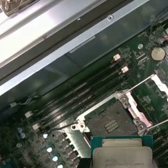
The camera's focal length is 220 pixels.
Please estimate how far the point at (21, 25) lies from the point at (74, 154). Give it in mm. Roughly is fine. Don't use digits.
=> Two hundred twenty millimetres.
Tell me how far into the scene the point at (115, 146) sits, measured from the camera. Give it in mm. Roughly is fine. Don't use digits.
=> One hundred fifty-eight millimetres.
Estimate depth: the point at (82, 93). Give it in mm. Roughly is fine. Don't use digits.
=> Three hundred twenty-three millimetres.
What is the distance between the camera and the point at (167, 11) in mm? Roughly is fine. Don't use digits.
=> Two hundred ninety-seven millimetres.
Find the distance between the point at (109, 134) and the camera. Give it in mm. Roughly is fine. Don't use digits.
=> Three hundred twelve millimetres.
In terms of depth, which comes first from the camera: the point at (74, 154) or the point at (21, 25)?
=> The point at (74, 154).
